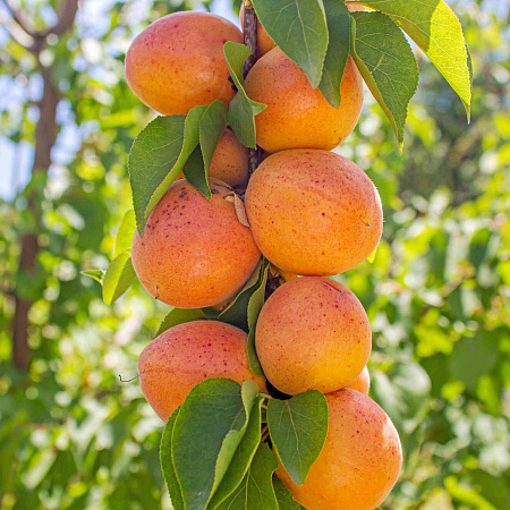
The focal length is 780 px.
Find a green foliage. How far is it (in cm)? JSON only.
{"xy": [240, 99], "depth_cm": 27.7}
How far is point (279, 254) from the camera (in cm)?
28.6
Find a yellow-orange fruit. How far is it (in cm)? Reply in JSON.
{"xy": [313, 212], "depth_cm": 28.0}
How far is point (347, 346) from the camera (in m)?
0.278
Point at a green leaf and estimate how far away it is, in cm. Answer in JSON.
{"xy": [385, 65], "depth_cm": 28.1}
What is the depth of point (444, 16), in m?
0.280
